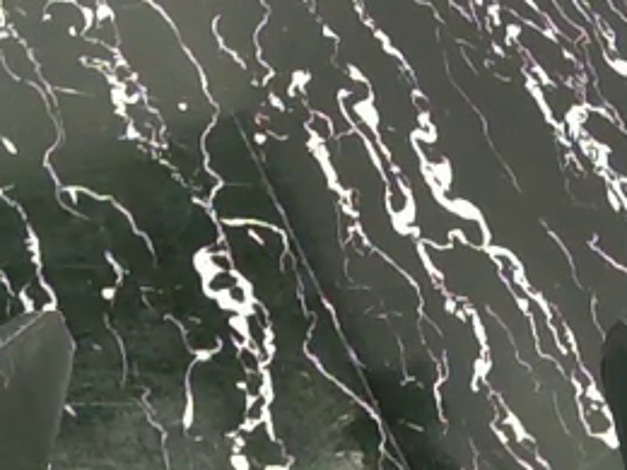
estimated 3D distance, the spot at [567, 128] to the spot at [285, 292] (centimetres)	26.7
estimated 3D distance, the spot at [413, 97] to the spot at [514, 341] (centimetres)	17.3
estimated 3D distance, the spot at [608, 254] to the spot at [601, 283] (centimetres)	2.6
the spot at [413, 97] z distance from camera (centimetres)	62.2
depth separation the spot at [213, 430] to the spot at [608, 254] (centimetres)	15.6
